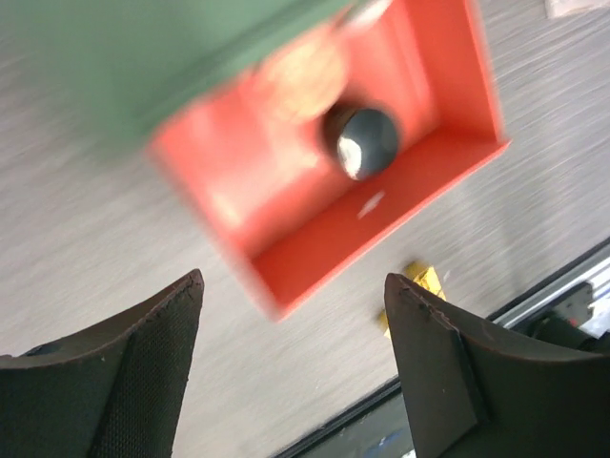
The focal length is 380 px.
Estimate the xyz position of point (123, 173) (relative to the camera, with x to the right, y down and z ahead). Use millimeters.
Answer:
(-139, -44, 283)

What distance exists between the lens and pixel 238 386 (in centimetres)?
38.1

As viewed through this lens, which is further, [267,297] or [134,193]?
[134,193]

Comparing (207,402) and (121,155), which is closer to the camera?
(121,155)

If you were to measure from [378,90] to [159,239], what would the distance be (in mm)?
207

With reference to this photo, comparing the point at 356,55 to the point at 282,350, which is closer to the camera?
the point at 356,55

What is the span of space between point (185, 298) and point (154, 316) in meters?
0.03

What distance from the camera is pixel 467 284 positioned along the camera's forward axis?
455 mm

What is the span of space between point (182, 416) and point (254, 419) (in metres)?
0.08

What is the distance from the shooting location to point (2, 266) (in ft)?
0.90

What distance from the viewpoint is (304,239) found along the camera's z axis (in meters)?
0.25

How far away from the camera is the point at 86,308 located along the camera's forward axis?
11.98 inches

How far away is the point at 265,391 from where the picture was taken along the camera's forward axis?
39.5 centimetres

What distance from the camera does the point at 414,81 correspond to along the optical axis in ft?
0.86

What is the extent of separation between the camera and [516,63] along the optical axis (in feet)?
1.25

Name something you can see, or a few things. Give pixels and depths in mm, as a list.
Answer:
- blurred compact (305, 72): 214 mm
- drawer (410, 181): 245 mm
- dark jar (360, 141): 231 mm

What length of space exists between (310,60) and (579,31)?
364mm

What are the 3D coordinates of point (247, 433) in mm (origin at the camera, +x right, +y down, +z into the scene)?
(-64, 220, 405)
